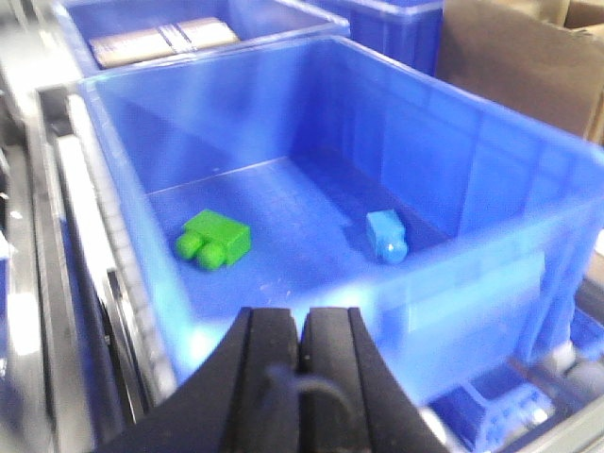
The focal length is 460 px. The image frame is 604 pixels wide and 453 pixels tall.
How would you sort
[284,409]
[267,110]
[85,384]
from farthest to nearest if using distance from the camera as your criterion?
[267,110] → [85,384] → [284,409]

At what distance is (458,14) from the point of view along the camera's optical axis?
2.198ft

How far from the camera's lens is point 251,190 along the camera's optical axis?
1.999 ft

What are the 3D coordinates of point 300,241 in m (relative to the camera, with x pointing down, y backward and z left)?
(0.039, -0.526, -0.012)

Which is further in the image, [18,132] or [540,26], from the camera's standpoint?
[18,132]

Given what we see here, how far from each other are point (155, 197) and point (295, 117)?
0.218 m

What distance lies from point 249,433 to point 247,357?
0.062 feet

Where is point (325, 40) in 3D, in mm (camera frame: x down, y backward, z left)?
(-214, -600, -45)

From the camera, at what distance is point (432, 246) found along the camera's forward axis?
1.630 ft

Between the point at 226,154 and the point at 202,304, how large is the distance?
0.238 m

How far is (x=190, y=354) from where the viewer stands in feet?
0.754

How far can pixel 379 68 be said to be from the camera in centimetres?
52.7

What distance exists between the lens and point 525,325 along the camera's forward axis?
0.353 meters

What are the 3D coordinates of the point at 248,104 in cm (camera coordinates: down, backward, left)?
(-13.3, -60.7, 5.3)

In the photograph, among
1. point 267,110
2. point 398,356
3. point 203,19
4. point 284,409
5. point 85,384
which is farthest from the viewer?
point 203,19

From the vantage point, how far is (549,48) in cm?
54.7

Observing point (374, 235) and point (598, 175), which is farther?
point (374, 235)

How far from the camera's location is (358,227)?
1.752ft

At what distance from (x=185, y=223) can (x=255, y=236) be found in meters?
0.091

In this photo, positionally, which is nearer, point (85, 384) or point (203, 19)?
point (85, 384)

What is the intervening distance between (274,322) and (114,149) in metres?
0.322

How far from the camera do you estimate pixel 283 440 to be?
74 mm

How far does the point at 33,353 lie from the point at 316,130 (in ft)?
1.430
